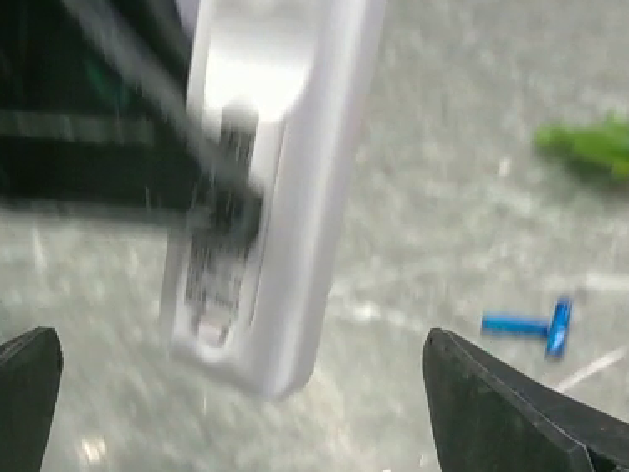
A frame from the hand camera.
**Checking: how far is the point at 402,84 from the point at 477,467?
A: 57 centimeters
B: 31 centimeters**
A

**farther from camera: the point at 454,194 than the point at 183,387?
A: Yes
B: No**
A

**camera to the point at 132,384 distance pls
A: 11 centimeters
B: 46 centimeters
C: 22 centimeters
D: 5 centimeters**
B

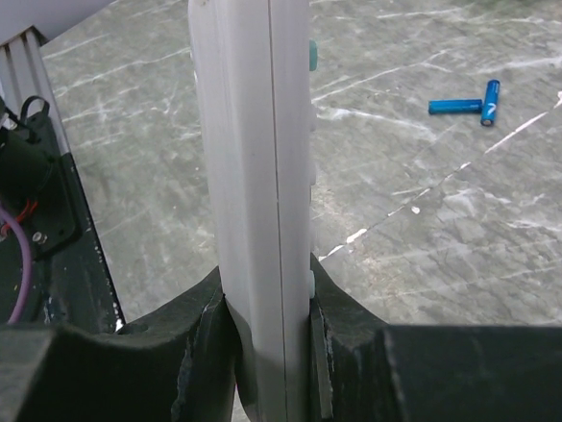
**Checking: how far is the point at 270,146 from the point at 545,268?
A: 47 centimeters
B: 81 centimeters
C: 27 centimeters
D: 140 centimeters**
C

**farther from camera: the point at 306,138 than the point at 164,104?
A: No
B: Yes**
A

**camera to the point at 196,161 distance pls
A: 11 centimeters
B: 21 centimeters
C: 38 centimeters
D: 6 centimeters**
C

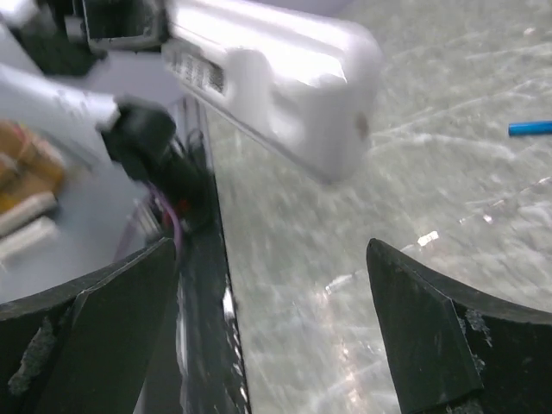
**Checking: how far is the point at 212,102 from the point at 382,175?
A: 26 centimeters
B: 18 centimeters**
A

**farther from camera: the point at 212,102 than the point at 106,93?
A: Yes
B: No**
B

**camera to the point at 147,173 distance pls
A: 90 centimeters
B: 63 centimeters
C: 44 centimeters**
C

